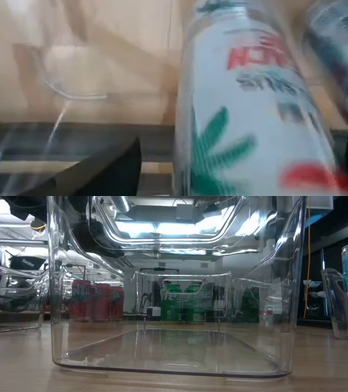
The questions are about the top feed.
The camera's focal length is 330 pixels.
Query: What distance separates pixel (88,98) from the camera? I need it in cm.
Result: 24.4cm
Query: Depth reading at pixel (18,133)? I need it in cm.
Result: 25.5cm
Query: Find out if pixel (121,53) is farther than 40cm from the camera
Yes or no?
Result: no
Query: Distance of pixel (174,73) from the lens? I need it in cm.
Result: 23.1cm
